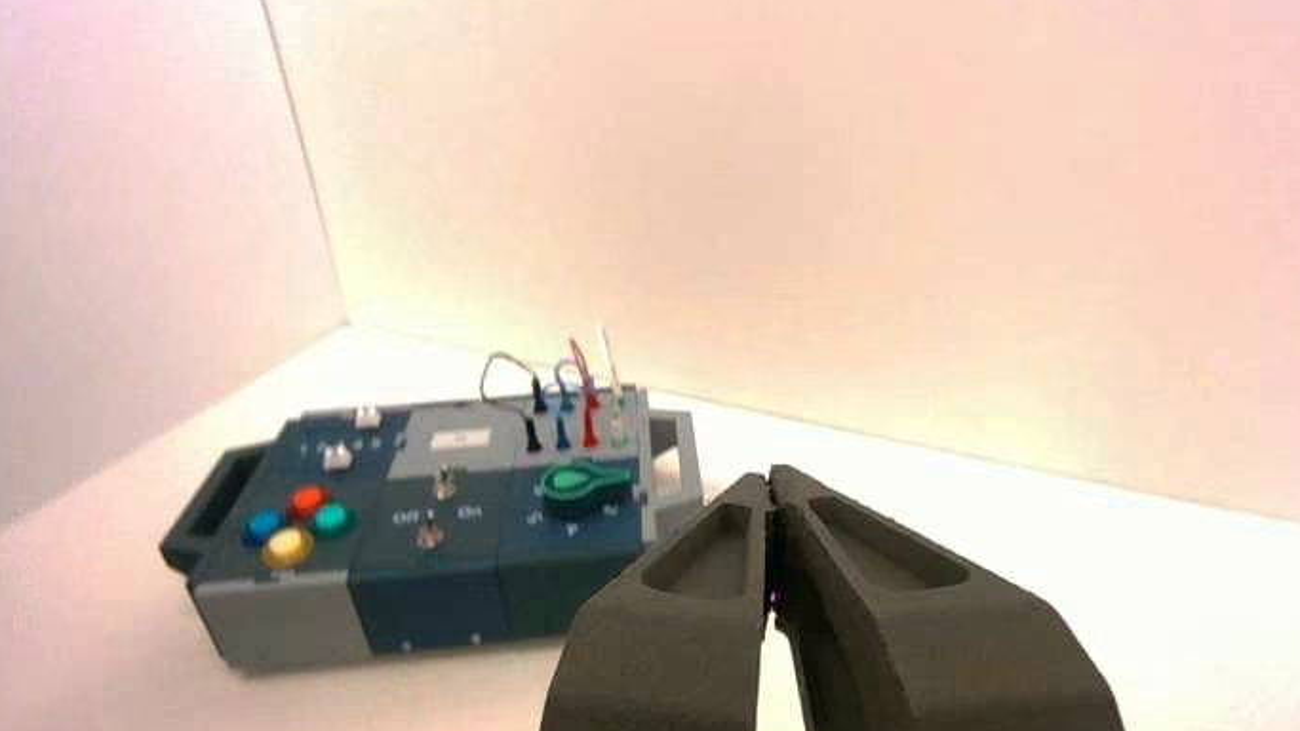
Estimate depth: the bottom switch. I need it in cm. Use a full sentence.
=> The camera sees the bottom switch at a depth of 57.8 centimetres.
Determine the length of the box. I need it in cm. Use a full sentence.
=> The estimated length of the box is 38.6 centimetres.
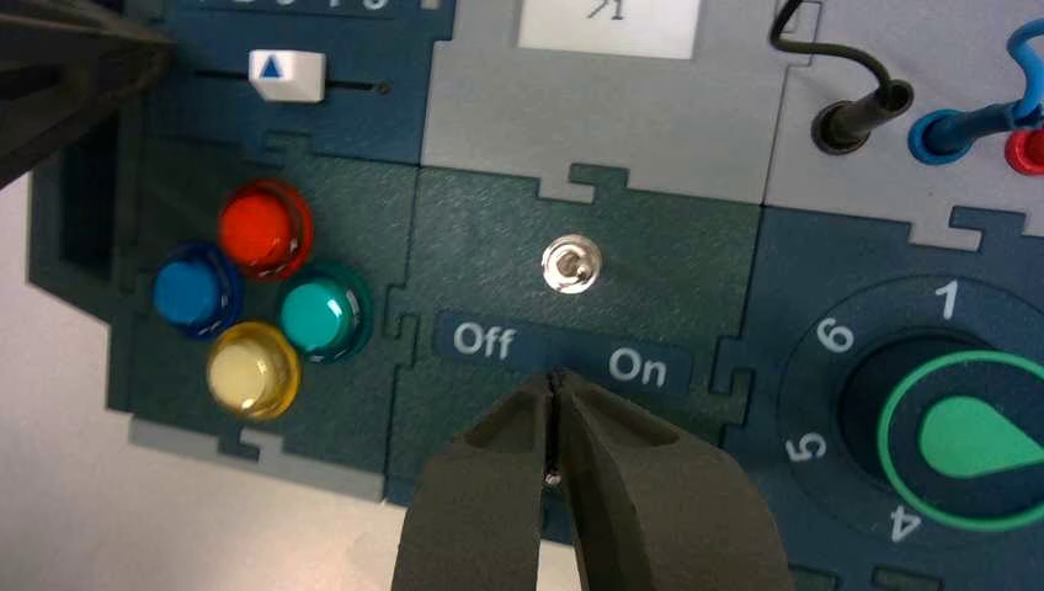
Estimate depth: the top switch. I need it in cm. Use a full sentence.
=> The camera sees the top switch at a depth of 15.3 centimetres.
